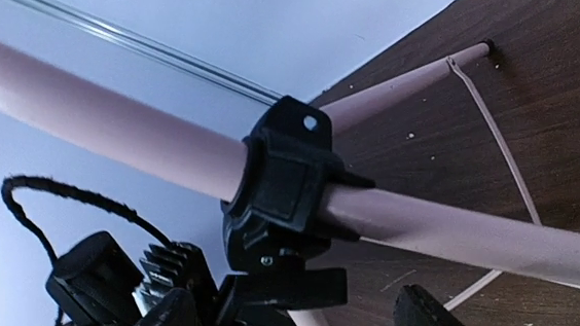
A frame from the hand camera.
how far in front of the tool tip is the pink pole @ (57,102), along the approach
Looks like 1.6 cm.
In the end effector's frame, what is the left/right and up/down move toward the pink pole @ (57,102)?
In the end effector's frame, pointing the fingers straight at the pink pole @ (57,102) calls for a shift of 6.7 cm to the left and 5.8 cm up.
